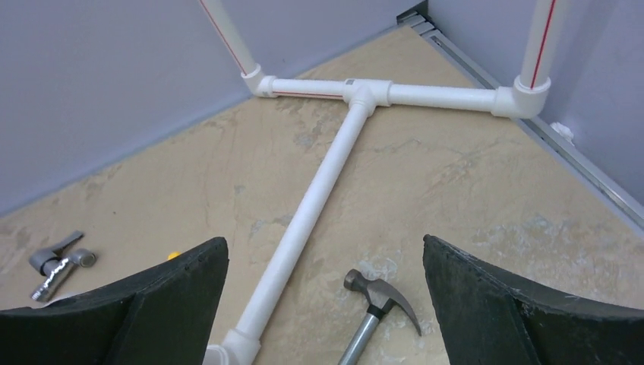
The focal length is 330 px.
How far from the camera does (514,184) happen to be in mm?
334

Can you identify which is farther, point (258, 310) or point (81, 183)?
point (81, 183)

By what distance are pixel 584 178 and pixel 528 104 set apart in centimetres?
9.1

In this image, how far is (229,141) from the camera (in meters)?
0.50

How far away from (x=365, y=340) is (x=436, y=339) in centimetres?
6.0

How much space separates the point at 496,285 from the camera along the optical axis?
0.288 ft

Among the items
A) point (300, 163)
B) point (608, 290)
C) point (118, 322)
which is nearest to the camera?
point (118, 322)

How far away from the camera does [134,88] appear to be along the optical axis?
51.0 centimetres

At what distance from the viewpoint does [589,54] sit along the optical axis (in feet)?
0.99

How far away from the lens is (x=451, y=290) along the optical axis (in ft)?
0.36

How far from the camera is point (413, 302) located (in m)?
0.30

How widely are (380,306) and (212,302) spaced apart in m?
0.20

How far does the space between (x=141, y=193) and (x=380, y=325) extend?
1.309 feet

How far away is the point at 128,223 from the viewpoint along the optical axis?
18.28 inches

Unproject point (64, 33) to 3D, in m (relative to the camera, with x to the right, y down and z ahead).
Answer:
(-0.347, -0.201, 0.429)

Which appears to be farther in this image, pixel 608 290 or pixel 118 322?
pixel 608 290

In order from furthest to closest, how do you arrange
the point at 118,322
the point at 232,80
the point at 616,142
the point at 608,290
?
the point at 232,80 → the point at 616,142 → the point at 608,290 → the point at 118,322

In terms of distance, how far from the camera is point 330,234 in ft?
1.19

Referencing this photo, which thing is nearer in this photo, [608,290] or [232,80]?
[608,290]

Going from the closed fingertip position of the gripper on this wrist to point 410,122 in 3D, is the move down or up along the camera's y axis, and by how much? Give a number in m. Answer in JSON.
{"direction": "up", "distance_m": 0.107}

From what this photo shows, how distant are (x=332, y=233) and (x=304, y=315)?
0.09 meters

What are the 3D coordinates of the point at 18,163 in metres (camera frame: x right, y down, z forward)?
(-0.510, -0.039, 0.537)

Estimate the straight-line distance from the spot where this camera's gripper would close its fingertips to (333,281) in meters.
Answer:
0.20

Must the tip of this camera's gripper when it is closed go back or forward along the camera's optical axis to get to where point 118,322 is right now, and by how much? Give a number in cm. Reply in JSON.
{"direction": "back", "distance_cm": 7.9}

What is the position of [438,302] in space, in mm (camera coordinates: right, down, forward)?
(41, 43, 123)

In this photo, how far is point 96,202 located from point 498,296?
0.59 m

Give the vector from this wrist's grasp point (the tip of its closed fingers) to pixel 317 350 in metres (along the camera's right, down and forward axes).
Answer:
(-0.008, 0.123, 0.151)
